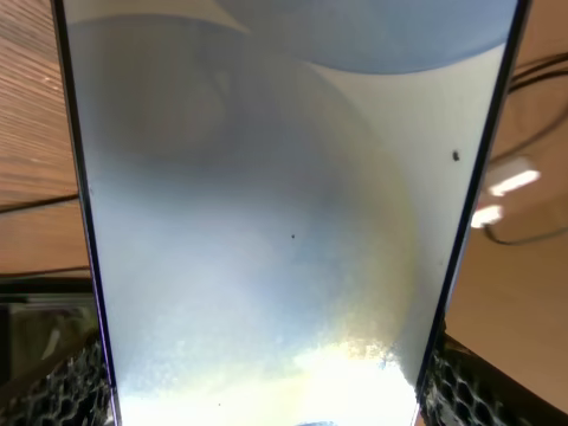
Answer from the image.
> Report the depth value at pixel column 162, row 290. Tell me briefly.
It's about 0.083 m away.
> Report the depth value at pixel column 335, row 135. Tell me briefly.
It's about 0.071 m away.
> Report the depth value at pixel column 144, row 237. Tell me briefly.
It's about 0.078 m away.
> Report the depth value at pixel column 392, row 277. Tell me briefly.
It's about 0.083 m away.
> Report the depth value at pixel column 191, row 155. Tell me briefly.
It's about 0.072 m away.
